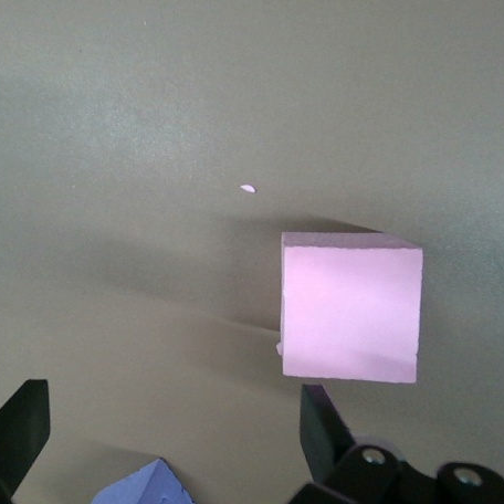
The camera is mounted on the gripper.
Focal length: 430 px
The horizontal and vertical correction to target the purple block at (153, 484) is 0.8 inches left and 3.8 inches down.
Relative to where the gripper currently aims, the pink block at (352, 285) lies 3.0 inches right and 1.6 inches up.
Only counting the approach direction, the purple block at (153, 484) is forward of the fingertip plane by 3.7 inches.
The gripper's remaining advance to be level with the pink block at (352, 285) is 1.2 inches.
